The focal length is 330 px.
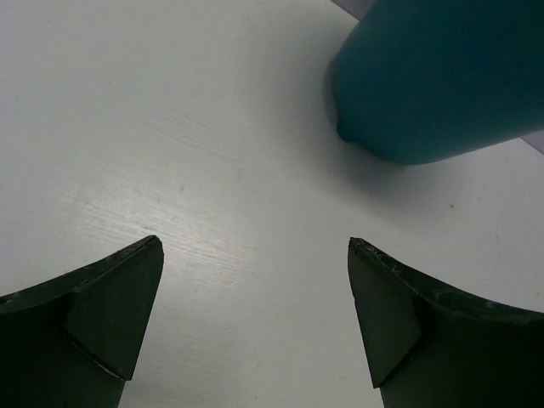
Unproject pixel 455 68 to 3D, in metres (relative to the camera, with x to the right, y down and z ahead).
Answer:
(0.160, -0.117, 0.279)

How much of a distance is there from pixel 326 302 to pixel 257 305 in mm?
86

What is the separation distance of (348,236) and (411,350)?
0.329 m

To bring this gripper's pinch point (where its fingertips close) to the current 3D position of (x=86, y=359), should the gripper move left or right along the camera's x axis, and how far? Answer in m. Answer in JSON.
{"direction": "left", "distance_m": 0.043}

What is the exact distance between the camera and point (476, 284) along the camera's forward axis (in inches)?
19.33

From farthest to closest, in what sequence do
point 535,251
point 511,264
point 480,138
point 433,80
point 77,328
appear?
point 535,251 → point 511,264 → point 480,138 → point 433,80 → point 77,328

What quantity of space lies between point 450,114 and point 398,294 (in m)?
0.281

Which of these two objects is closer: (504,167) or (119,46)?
(119,46)

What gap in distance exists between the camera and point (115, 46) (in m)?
0.332

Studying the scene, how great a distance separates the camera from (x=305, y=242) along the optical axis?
0.379m

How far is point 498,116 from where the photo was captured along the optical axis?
0.291 metres

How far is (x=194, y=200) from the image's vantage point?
0.335 meters

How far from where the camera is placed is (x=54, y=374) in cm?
7.6

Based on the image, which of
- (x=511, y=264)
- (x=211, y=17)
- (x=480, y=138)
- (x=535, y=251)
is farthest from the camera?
(x=535, y=251)

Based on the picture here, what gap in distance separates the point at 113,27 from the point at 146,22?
1.39 inches

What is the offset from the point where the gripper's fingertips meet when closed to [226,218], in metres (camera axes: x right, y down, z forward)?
(-0.035, -0.005, 0.196)

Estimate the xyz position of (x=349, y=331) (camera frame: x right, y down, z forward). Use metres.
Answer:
(0.096, 0.143, 0.381)

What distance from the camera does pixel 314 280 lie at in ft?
1.229

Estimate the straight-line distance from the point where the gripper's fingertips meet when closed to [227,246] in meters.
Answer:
0.195

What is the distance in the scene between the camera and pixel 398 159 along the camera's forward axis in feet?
1.348

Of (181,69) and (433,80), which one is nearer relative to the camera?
(433,80)

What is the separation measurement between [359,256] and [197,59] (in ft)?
1.057

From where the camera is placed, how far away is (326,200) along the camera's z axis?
0.404 meters

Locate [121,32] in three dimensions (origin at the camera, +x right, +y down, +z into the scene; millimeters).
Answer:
(-147, -179, 338)

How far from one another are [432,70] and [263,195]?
0.658 feet

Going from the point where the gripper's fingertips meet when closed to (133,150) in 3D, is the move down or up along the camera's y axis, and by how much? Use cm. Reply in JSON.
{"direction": "up", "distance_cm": 7.2}

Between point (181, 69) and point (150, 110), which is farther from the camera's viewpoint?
point (181, 69)
